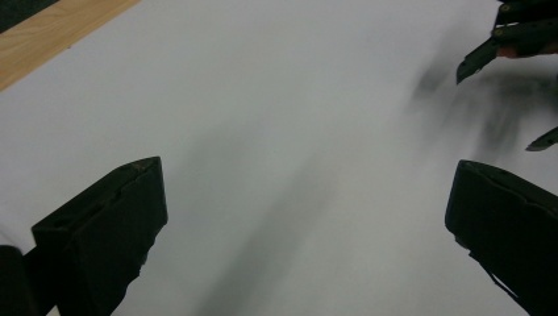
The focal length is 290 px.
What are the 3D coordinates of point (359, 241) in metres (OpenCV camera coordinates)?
(0.065, 0.067, 0.231)

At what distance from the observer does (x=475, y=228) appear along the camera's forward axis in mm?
77

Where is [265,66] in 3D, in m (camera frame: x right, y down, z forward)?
(-0.015, -0.097, 0.302)

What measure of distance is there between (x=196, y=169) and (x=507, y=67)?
378 millimetres

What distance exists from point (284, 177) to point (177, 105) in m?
0.123

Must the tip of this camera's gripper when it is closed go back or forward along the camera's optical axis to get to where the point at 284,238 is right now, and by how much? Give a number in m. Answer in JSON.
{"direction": "forward", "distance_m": 0.112}

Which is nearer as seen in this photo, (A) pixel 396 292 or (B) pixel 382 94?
(A) pixel 396 292

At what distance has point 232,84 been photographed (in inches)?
11.31

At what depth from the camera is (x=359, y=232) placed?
0.234 meters

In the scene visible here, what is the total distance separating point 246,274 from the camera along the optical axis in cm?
21.2

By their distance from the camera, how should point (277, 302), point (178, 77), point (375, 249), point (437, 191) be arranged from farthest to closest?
point (178, 77)
point (437, 191)
point (375, 249)
point (277, 302)

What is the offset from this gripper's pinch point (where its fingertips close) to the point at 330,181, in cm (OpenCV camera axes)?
(3.6, 1.3, 13.8)

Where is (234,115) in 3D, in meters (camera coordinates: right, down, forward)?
(-0.042, -0.041, 0.272)

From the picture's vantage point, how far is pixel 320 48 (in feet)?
1.057

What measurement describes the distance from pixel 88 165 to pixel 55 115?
2.46 inches

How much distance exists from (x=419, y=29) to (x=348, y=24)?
92 millimetres

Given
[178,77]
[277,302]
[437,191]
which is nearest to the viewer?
[277,302]

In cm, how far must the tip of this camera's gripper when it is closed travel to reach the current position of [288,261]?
12.7

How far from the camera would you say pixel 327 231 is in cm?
23.2

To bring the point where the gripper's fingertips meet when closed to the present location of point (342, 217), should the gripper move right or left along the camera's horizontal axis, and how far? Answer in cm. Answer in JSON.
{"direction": "right", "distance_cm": 4.3}

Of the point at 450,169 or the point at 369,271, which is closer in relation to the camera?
the point at 369,271

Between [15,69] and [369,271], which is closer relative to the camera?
[369,271]

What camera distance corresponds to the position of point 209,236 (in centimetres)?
22.1

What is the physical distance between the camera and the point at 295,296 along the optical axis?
0.208 meters

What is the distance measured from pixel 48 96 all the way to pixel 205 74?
144mm

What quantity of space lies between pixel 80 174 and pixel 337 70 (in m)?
0.262

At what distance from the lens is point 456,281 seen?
0.225 m
